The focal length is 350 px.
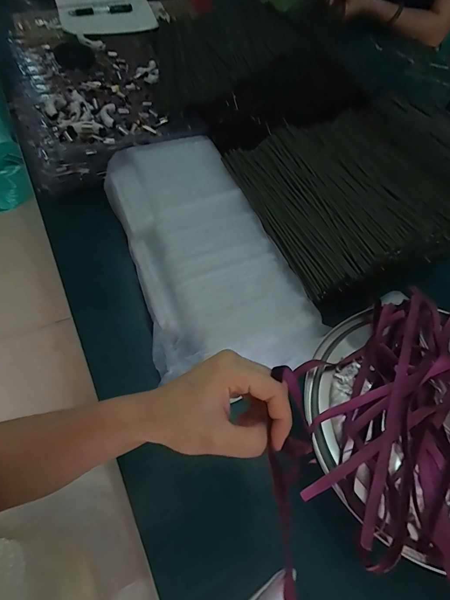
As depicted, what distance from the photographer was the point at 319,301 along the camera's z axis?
1.572ft

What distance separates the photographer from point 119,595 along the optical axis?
14.39 inches

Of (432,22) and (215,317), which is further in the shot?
(432,22)

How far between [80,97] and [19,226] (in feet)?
3.37

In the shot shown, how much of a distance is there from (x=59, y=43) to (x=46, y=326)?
0.92m

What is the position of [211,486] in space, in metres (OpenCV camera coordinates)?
(-0.015, 0.207, 0.390)

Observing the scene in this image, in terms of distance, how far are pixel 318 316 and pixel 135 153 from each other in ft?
1.33

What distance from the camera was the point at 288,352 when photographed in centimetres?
44.6

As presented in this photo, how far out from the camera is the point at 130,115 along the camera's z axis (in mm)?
624

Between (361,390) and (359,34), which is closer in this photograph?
(361,390)

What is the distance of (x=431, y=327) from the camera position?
1.370 feet

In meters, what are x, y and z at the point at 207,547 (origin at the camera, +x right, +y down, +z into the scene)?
(-0.018, 0.264, 0.374)

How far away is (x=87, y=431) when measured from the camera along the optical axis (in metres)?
0.28

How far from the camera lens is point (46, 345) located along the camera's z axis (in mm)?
1338

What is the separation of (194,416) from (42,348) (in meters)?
1.30

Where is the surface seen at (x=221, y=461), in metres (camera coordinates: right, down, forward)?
(-0.004, 0.182, 0.395)

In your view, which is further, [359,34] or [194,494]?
[359,34]

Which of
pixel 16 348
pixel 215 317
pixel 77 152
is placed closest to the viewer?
pixel 215 317

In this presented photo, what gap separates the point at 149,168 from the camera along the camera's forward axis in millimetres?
573

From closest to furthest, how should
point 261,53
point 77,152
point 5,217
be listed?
point 77,152 < point 261,53 < point 5,217

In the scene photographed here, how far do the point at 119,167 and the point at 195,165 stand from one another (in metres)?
0.12

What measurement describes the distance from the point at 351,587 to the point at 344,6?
4.593ft

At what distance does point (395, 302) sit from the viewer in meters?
0.44
